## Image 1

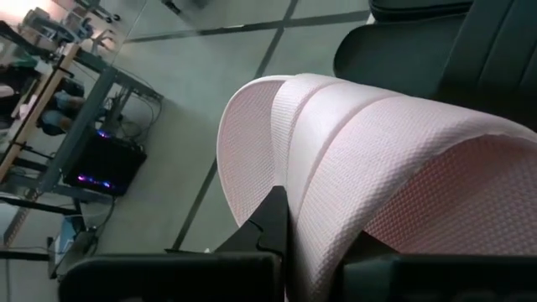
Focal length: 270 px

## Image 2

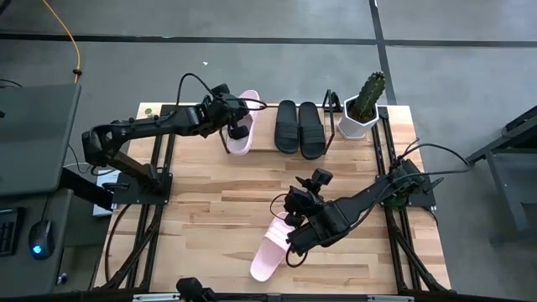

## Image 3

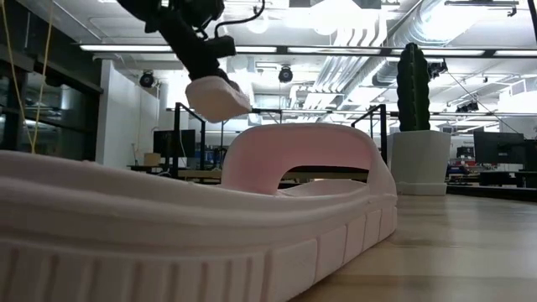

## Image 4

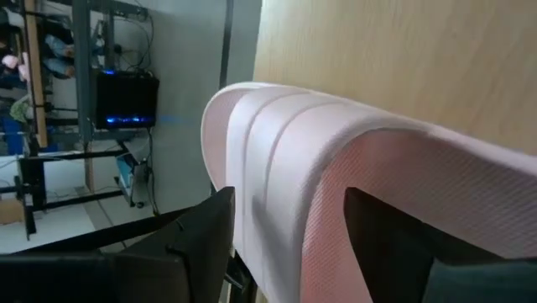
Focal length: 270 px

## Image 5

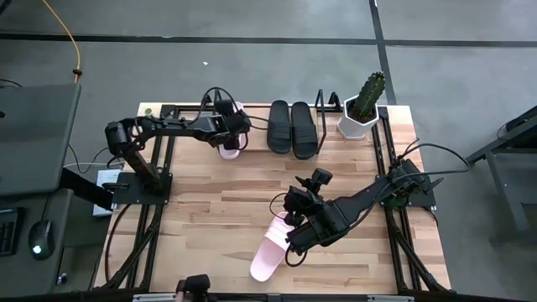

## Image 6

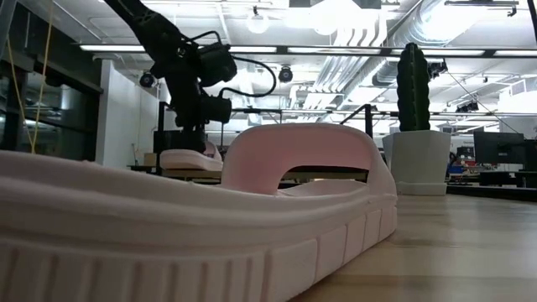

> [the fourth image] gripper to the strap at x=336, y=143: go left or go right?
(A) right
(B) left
(A) right
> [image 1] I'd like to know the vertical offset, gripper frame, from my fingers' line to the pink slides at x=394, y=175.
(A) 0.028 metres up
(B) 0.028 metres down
(A) 0.028 metres up
